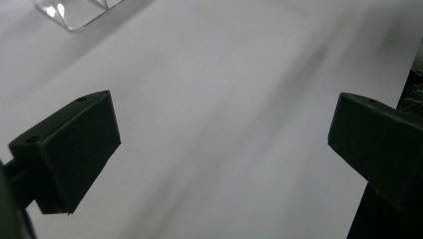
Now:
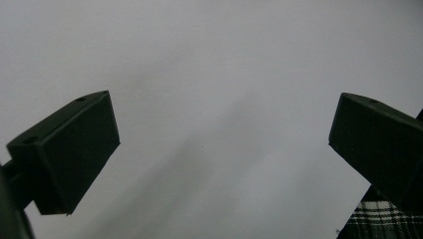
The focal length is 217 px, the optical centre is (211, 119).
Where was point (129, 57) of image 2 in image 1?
hidden
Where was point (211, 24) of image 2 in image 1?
[133, 121]
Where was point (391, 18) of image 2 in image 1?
[329, 71]
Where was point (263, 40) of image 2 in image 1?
[194, 130]
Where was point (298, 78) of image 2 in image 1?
[236, 172]
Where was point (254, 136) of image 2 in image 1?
out of view
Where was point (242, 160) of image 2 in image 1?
out of view
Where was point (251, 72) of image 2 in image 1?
[182, 177]
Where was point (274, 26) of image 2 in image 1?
[205, 108]
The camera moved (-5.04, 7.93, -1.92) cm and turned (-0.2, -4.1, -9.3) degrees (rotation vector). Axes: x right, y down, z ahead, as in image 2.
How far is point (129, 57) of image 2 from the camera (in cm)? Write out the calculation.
Same point in image 1: hidden, so can't triangulate
Depth by eye ≈ 17.3 cm
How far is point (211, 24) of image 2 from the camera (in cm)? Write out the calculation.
Same point in image 1: (133, 121)
Lens distortion: small
Without the rotation = (133, 121) rotated by (0.2, 4.1, 9.3) degrees = (151, 109)
Shift in y = 109 - 24 = 85 px
Pixels from centre = 109 - 119 = -10 px
Depth = (focal length × move down - pixels from centre × move ahead) / shift = (217 × 7.93 - (-10) × (-1.92)) / 85 = (1720.81 - 19.2) / 85 = 1701.61 / 85 = 20.0 cm
